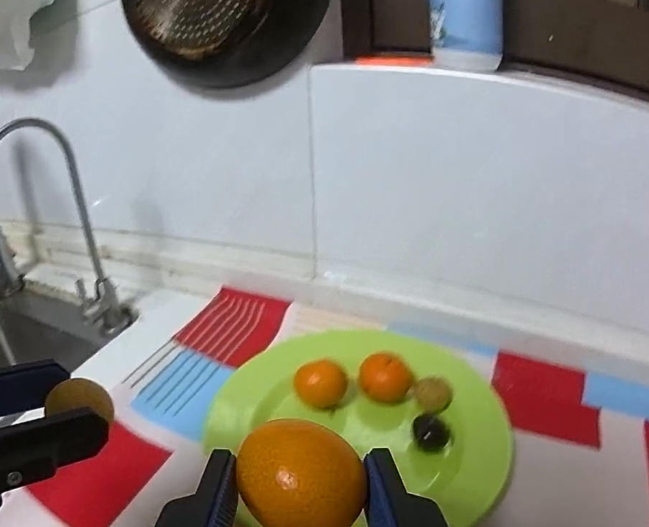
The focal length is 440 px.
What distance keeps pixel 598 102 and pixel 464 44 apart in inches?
4.29

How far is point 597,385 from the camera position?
1.052 ft

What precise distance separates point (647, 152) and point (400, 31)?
0.233m

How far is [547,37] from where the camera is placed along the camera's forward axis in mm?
316

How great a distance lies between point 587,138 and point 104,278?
1.560ft

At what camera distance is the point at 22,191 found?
600 millimetres

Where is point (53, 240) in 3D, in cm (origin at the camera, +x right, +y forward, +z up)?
(-41.4, 59.6, 5.1)

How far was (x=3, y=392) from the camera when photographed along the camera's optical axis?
121 mm

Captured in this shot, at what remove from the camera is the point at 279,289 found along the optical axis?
44.3 centimetres

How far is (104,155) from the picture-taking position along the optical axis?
1.601ft

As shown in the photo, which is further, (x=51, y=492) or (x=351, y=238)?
(x=351, y=238)

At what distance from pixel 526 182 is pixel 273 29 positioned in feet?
0.746

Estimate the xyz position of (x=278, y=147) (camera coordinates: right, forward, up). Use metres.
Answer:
(-0.041, 0.396, 0.107)

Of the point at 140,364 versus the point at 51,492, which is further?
the point at 140,364

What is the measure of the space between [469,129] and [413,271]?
13.7 centimetres

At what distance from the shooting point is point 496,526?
22.7cm

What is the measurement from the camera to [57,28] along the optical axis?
43.0cm

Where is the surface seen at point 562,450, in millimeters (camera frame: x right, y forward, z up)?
(183, 278, -132)

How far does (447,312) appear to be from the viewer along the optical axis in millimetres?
379

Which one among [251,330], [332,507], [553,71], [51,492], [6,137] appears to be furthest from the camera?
[6,137]

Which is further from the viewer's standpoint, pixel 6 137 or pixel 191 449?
pixel 6 137

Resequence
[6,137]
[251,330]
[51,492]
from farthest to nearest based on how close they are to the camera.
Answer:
[6,137], [251,330], [51,492]

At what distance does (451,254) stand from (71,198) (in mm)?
501
